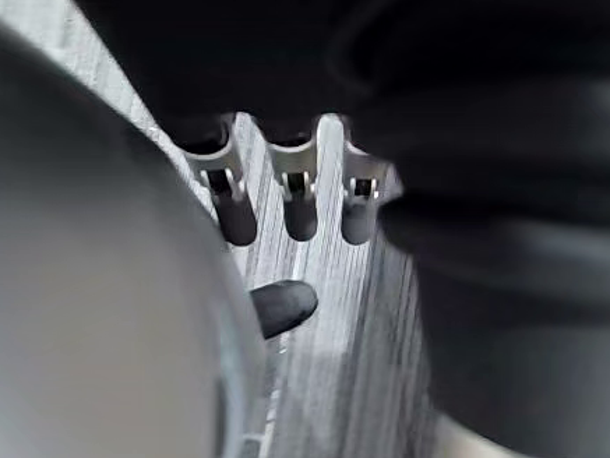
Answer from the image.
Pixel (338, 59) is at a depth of 0.07 m.
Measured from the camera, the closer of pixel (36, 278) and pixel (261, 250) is pixel (36, 278).
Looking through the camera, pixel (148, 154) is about 0.13 m away.
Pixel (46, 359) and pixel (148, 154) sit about 0.06 m from each other.
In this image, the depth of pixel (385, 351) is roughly 0.57 m.
